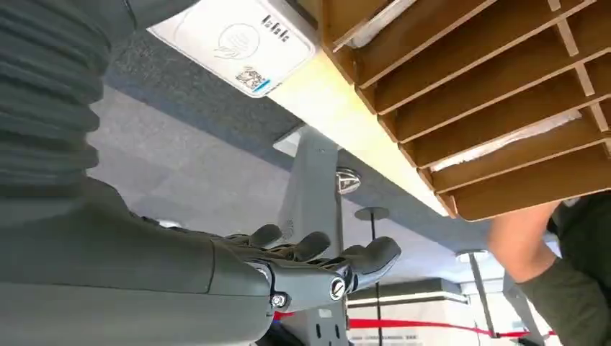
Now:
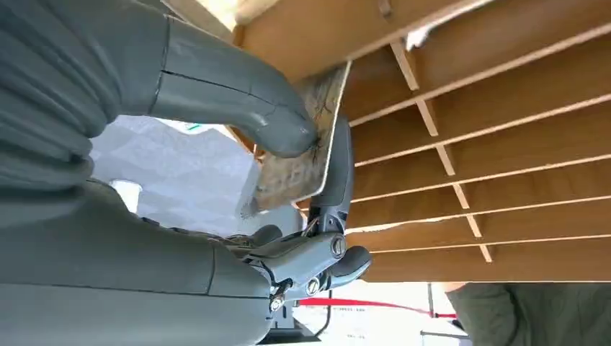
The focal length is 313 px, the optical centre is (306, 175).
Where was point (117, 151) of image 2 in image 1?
[156, 190]
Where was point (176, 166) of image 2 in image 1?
[212, 200]
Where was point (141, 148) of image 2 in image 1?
[178, 185]
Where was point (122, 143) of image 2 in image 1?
[160, 182]
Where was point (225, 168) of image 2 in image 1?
[258, 196]
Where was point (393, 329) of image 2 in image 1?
out of view
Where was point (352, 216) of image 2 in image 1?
[442, 145]
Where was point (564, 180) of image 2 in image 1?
out of view
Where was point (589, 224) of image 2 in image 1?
out of view
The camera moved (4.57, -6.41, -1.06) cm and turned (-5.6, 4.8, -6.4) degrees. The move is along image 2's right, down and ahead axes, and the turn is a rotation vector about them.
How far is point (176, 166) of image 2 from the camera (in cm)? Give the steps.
In image 1: (212, 200)
Lens distortion: small
With the camera's turn undone = (212, 200) rotated by (5.6, -4.8, 6.4) degrees = (182, 157)
Disparity in y = 157 - 166 = -9 px, too small to triangulate
Estimated depth ≈ 220.8 cm
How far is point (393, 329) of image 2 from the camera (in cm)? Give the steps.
In image 1: out of view, so can't triangulate
Estimated depth ≈ 439.5 cm
